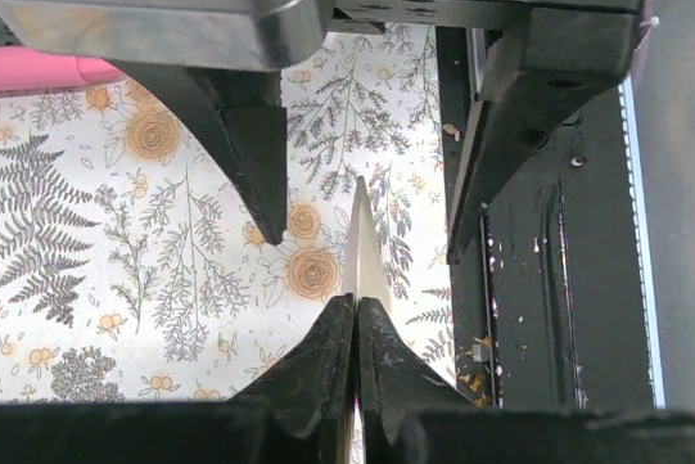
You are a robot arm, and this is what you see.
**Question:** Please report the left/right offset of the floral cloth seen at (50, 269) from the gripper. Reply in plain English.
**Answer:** Maybe 24.5 cm left.

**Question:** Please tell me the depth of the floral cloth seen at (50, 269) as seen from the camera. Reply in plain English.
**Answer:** 43.2 cm from the camera.

